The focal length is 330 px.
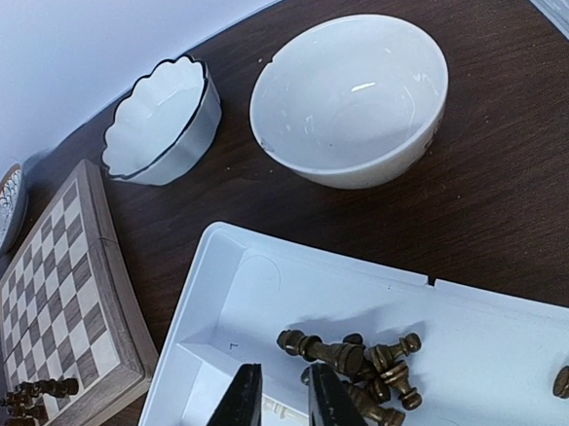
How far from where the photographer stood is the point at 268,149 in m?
0.177

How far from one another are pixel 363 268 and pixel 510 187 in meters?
0.110

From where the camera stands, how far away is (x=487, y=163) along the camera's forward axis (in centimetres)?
18.2

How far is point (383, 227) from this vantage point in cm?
19.9

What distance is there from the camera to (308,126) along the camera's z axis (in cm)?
22.1

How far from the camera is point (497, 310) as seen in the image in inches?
5.87

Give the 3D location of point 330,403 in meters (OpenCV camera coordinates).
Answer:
(0.011, 0.046, 0.070)

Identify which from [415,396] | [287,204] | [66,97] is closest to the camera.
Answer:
[415,396]

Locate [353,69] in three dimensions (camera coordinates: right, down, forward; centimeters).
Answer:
(4.8, -9.9, 21.0)

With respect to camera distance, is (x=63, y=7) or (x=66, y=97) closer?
(x=63, y=7)

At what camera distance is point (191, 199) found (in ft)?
0.919

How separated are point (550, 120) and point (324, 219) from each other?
0.575 feet

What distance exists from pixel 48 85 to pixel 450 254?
56.4 cm

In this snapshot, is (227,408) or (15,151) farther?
(15,151)

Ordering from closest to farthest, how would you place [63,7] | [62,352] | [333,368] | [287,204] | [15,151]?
[333,368], [287,204], [62,352], [63,7], [15,151]

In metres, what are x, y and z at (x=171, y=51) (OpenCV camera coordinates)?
(-0.158, -0.228, 0.408)

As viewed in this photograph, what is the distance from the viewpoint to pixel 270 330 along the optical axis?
0.666ft

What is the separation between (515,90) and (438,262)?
139mm

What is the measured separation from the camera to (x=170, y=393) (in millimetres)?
191

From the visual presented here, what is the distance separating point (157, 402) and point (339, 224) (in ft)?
0.557

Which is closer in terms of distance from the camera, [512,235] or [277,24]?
[512,235]

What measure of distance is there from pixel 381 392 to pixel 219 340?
0.116 metres

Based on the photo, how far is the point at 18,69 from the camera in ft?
1.170
